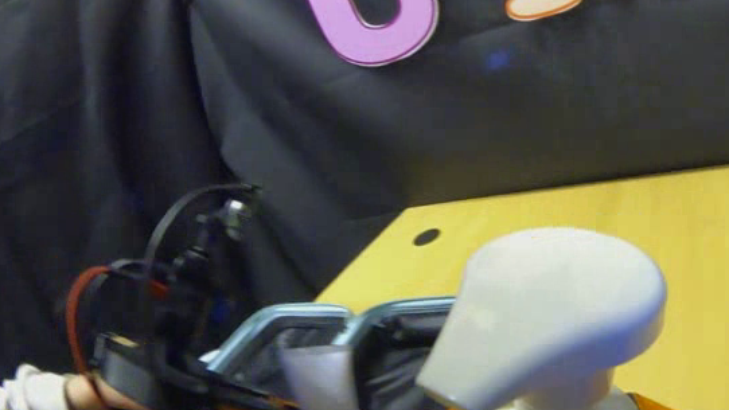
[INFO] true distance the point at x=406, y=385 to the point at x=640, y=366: 24.5 cm
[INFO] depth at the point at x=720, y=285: 32.4 cm
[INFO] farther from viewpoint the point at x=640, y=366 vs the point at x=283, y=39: The point at x=283, y=39
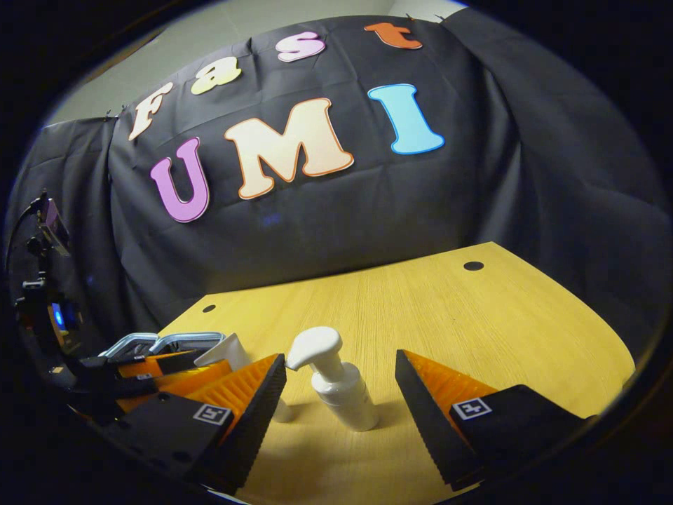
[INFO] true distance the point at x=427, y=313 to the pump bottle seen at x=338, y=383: 29.9 cm
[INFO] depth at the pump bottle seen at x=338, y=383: 15.9 cm
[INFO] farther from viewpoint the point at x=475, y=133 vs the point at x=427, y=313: The point at x=475, y=133
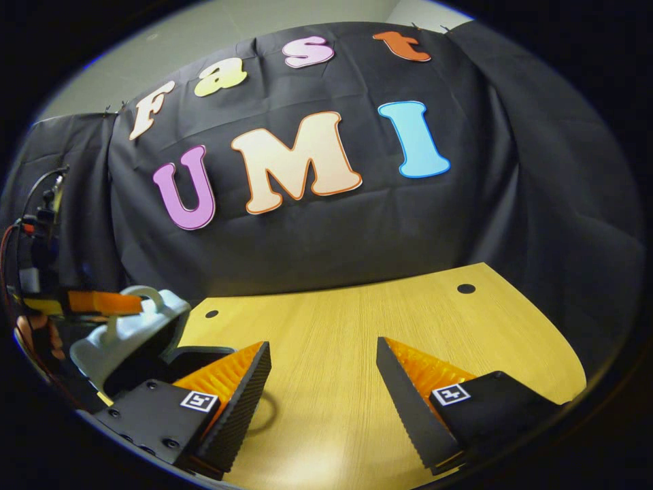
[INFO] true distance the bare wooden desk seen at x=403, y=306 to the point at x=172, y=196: 88.3 cm
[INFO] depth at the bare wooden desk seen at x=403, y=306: 54.2 cm
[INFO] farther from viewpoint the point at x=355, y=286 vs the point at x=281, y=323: The point at x=355, y=286
